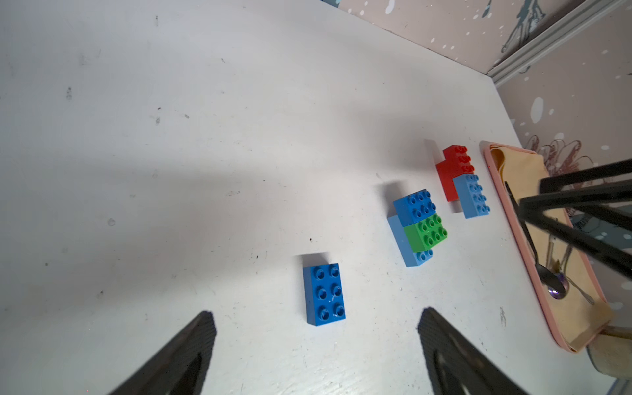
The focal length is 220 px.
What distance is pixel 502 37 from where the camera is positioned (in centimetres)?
60.7

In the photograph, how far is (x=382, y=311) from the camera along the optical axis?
25.0cm

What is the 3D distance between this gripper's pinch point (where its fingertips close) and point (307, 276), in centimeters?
12.3

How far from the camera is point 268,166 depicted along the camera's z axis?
0.244 metres

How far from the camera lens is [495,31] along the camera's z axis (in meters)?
0.586

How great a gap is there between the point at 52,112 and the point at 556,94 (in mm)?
962

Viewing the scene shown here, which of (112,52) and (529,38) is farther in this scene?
(529,38)

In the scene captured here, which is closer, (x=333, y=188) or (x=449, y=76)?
(x=333, y=188)

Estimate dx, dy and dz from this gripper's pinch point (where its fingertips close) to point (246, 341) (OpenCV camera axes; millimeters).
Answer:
(-57, 65, 89)

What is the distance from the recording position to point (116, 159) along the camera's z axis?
18.4cm

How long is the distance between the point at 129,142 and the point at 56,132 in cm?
4.5

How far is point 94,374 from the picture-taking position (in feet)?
0.467

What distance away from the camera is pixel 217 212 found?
20.6 centimetres

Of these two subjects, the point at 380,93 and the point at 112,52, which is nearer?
the point at 112,52

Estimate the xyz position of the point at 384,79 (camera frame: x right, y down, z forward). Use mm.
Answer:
(127, -192, 402)

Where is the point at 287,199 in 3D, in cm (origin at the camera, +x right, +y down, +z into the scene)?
(-2.9, 0.7, 24.2)

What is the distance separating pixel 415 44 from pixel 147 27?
0.514 metres

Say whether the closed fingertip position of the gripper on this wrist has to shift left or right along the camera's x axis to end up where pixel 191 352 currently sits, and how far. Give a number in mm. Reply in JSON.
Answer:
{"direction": "left", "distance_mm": 44}

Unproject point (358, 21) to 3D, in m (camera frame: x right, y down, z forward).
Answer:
(0.085, -0.309, 0.427)

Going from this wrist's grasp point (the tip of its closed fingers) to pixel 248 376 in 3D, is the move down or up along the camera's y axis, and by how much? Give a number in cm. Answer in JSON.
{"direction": "down", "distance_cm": 8.7}

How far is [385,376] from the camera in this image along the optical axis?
22.8 cm

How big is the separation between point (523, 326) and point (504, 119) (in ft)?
1.630

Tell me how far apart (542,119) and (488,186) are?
1.206 feet

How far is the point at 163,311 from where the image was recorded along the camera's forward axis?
167 millimetres

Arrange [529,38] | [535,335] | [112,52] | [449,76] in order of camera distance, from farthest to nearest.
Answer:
[529,38], [449,76], [535,335], [112,52]

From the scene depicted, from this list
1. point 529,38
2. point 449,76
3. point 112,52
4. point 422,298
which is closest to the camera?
point 112,52

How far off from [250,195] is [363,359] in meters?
0.193
